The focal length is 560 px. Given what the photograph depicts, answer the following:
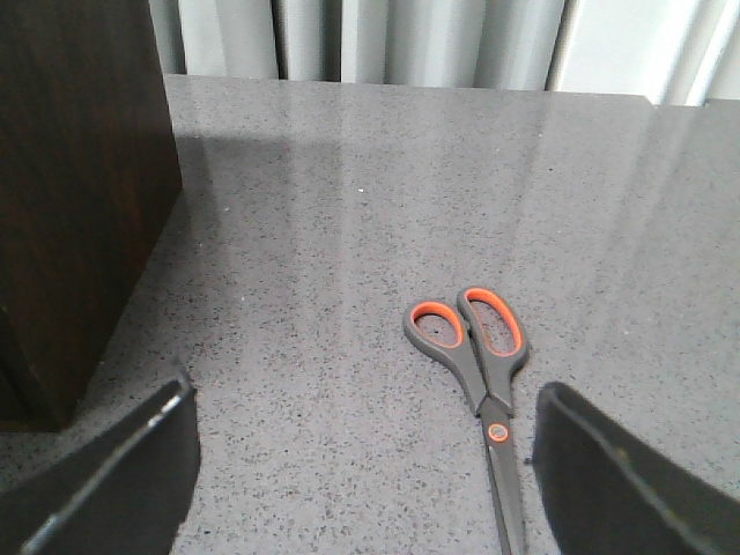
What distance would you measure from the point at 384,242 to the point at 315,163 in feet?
0.448

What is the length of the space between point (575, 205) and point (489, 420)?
0.856 ft

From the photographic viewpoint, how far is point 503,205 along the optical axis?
0.501 m

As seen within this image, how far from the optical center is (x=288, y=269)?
0.420 m

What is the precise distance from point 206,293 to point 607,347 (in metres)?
0.274

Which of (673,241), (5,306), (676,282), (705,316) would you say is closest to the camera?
(5,306)

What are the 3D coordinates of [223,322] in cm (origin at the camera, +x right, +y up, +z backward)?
(-10.0, -3.8, -37.6)

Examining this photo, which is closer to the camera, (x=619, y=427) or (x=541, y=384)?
(x=619, y=427)

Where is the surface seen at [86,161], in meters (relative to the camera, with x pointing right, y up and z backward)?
(-0.158, 0.057, -0.314)

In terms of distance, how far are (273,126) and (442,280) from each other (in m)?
0.284

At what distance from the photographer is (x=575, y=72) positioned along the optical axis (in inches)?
27.05

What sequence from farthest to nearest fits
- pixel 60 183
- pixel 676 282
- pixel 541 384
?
pixel 676 282 > pixel 541 384 > pixel 60 183

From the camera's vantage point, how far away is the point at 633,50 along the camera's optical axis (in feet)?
2.182

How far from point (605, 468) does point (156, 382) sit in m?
0.303

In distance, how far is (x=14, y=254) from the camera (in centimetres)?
25.2

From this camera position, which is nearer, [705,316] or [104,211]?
[104,211]

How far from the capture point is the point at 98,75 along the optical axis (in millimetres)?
323

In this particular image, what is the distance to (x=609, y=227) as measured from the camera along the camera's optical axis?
481mm

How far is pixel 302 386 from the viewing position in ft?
1.109

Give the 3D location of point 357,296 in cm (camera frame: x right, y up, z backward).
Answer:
(-1.2, -2.2, -40.1)

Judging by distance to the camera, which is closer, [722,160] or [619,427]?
[619,427]

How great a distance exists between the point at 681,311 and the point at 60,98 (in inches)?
16.10

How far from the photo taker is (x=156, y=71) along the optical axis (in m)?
0.416
